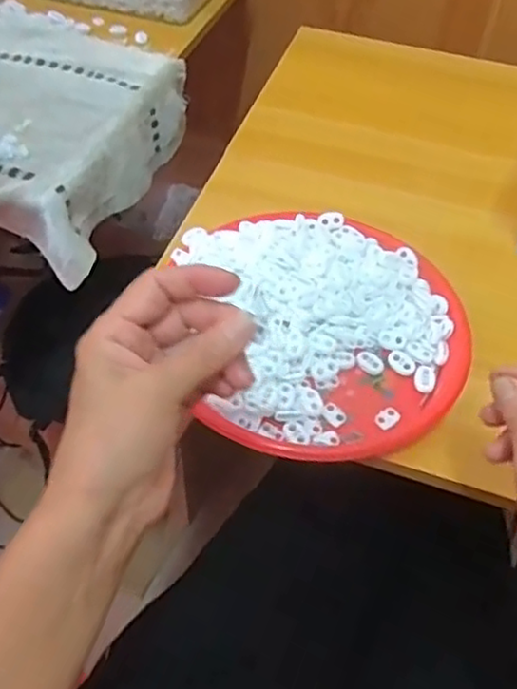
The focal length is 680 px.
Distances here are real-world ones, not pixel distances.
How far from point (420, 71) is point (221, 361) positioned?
1.760 ft

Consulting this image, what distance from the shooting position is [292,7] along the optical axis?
1.01 meters

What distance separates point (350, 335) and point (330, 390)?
0.158 ft

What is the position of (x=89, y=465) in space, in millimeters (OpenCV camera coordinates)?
(-71, 51, 287)

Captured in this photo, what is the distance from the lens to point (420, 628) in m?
0.47

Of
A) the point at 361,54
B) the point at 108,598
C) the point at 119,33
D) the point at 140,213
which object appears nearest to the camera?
the point at 108,598

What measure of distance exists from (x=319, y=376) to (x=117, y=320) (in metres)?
0.22

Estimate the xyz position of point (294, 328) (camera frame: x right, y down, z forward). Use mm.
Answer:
(27, -13, 519)

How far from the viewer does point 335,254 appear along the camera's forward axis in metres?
0.55

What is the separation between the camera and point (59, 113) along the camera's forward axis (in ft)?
2.30

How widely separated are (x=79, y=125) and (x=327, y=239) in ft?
1.00

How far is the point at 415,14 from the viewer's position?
3.172 ft

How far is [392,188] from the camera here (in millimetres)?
681

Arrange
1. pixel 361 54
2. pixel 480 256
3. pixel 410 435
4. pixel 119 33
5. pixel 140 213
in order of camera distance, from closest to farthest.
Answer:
pixel 410 435 → pixel 480 256 → pixel 361 54 → pixel 119 33 → pixel 140 213

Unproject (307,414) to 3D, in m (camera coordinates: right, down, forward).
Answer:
(0.035, 0.050, 0.491)

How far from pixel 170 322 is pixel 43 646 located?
0.16 meters

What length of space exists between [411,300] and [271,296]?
0.11 m

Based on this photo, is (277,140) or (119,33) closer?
(277,140)

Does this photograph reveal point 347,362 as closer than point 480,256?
Yes

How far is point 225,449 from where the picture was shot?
850 mm

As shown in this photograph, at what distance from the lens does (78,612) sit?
307 millimetres

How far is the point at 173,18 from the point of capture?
2.739ft

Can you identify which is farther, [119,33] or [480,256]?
[119,33]
